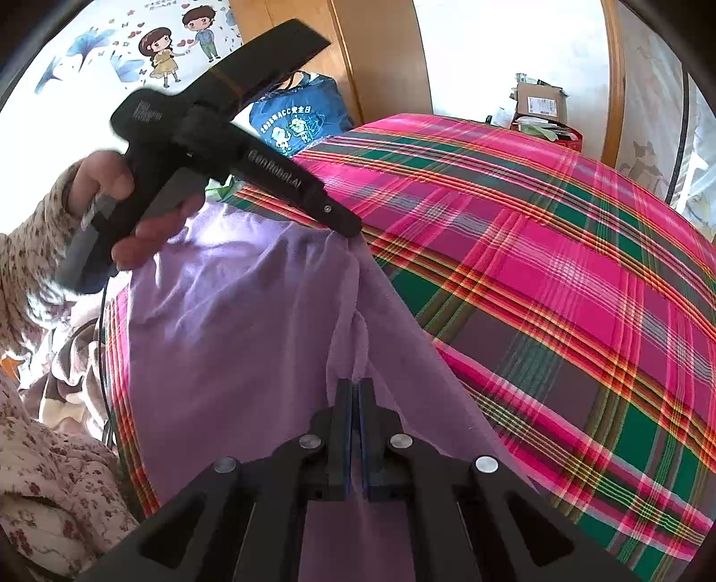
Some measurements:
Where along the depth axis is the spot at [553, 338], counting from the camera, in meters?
0.147 m

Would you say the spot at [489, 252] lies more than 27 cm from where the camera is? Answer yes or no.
no

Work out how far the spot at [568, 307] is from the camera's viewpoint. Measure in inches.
6.2 in

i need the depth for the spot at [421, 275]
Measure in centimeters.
20.3 cm

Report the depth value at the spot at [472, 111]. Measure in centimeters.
101.2 cm

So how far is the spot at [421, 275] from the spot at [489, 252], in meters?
0.064 m

